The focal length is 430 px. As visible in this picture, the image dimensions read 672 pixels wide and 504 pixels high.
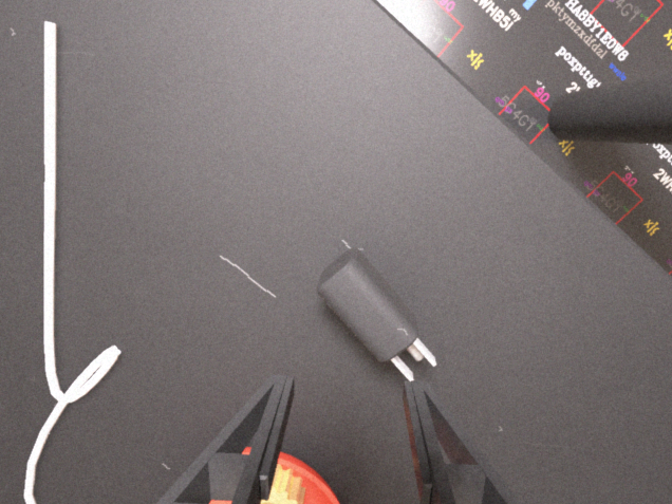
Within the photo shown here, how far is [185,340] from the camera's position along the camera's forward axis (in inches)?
8.75

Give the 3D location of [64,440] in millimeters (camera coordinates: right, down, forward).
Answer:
(-155, 108, 246)

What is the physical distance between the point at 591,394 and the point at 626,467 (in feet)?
0.160

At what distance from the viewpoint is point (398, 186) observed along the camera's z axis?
0.631 feet

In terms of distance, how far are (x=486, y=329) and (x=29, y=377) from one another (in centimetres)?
24.5

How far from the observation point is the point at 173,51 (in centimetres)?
18.5

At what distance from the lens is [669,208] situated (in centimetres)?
84.8

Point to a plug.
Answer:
(372, 310)

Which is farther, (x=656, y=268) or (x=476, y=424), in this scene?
(x=476, y=424)

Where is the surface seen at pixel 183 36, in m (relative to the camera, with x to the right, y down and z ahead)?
(-0.065, -0.091, 0.184)

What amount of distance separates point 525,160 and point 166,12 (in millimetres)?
164

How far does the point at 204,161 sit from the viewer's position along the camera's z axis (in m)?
0.197

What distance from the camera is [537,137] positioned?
32.85 inches

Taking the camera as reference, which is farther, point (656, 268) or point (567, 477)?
point (567, 477)

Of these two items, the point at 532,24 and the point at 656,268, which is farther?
the point at 532,24

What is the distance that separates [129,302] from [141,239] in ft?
0.115

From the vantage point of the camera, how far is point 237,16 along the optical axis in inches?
7.07

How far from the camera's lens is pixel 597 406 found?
8.36 inches
